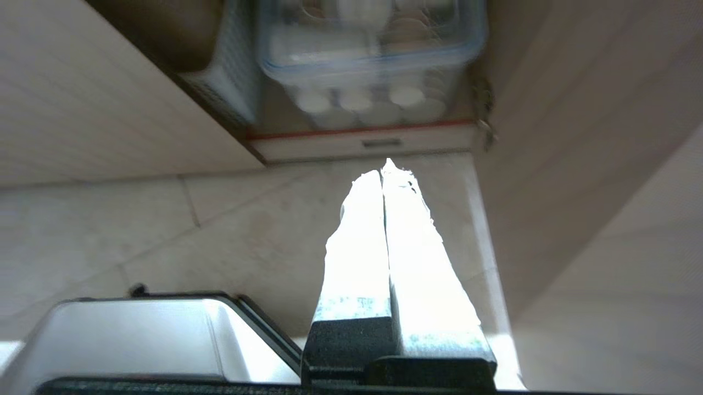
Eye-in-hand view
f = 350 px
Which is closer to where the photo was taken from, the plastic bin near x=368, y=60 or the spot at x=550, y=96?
The spot at x=550, y=96 is closer to the camera.
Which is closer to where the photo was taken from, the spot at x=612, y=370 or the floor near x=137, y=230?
The spot at x=612, y=370 is closer to the camera.
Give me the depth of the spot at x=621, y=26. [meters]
Depth: 0.238 meters.
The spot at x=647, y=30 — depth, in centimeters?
Depth: 21.8 centimeters.
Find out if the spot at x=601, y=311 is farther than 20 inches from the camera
No
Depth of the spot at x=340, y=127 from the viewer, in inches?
The depth is 26.4 inches.
